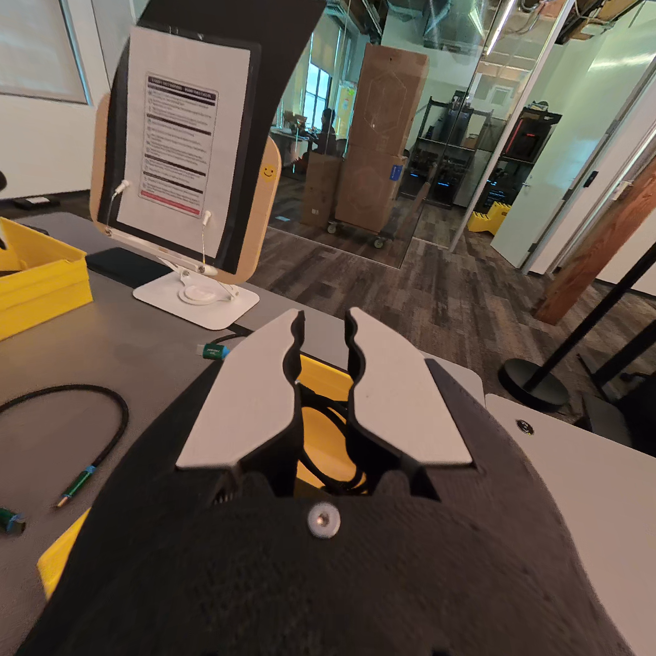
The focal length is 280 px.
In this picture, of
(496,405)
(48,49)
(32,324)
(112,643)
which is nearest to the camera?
(112,643)

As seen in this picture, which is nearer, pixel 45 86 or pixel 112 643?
pixel 112 643

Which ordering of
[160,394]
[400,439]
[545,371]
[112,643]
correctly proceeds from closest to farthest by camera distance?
1. [112,643]
2. [400,439]
3. [160,394]
4. [545,371]

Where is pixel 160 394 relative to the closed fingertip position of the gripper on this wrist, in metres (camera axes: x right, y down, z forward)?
(-0.251, 0.107, 0.269)

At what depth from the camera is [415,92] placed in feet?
7.72

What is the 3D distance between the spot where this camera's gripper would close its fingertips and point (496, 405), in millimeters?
587

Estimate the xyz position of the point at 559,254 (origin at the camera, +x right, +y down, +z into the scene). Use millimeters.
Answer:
(2947, -938, 3504)

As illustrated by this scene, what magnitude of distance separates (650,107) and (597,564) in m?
4.12

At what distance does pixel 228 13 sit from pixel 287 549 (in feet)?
2.14

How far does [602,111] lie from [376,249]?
106.81 inches

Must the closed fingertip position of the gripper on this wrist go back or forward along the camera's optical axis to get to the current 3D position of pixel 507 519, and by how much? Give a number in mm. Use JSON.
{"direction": "back", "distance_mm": 91}

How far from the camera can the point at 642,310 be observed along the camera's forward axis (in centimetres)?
338.1

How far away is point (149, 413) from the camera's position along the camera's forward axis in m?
0.39

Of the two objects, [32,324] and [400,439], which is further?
[32,324]

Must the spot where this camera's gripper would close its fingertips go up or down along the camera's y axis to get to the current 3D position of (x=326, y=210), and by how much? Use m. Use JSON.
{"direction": "up", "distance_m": 1.387}

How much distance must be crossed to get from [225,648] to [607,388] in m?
2.65

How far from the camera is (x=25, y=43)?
6.937 feet

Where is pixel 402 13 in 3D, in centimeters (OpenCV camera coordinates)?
(132.8, -559.9, 489.4)

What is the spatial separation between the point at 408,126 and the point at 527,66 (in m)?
3.13

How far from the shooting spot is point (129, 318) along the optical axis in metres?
0.53

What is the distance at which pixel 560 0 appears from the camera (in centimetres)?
290.5

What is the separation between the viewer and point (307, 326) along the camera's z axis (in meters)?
0.62

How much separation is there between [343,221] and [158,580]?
3.34 meters

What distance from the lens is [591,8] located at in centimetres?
368.6

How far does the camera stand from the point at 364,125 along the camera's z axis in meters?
2.58

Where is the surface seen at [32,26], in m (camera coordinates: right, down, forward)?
(-2.274, -2.318, 2.118)

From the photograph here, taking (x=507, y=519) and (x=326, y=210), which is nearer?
(x=507, y=519)
